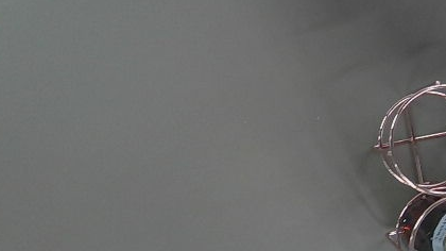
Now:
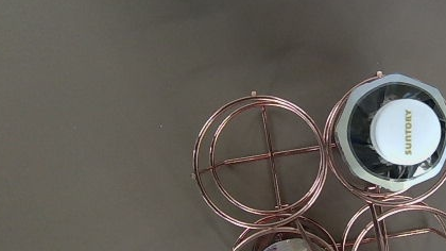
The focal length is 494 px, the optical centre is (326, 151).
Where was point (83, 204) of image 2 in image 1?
[251, 188]
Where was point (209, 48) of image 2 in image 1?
[357, 48]
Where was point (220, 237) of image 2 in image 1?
[370, 213]
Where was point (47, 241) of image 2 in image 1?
[221, 222]
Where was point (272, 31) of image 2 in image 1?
[410, 32]
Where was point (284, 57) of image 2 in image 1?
[421, 55]
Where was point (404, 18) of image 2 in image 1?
out of view
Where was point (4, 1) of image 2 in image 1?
[179, 13]
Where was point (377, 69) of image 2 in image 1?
out of view
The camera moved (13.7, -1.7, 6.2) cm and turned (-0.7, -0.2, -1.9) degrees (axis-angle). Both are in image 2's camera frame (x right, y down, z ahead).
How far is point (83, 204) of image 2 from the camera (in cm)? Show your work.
In image 1: (251, 188)
Lens distortion: small
Corrected for the turn = (251, 188) rotated by (0.7, 0.2, 1.9) degrees = (252, 179)
Parallax in x = 252 - 83 = 169 px
Pixels from centre = 252 - 326 = -74 px
Depth = (focal length * move right - pixels from centre * move ahead) / parallax = (494 * 13.7 - (-74) * 6.2) / 169 = (6767.8 - (-458.8)) / 169 = 7226.6 / 169 = 42.8 cm
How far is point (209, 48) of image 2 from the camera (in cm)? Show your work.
In image 1: (357, 48)
Lens distortion: small
Corrected for the turn = (357, 48) rotated by (0.7, 0.2, 1.9) degrees = (362, 43)
Parallax in x = 362 - 209 = 153 px
Pixels from centre = 362 - 326 = 36 px
Depth = (focal length * move right - pixels from centre * move ahead) / parallax = (494 * 13.7 - 36 * 6.2) / 153 = (6767.8 - 223.2) / 153 = 6544.6 / 153 = 42.8 cm
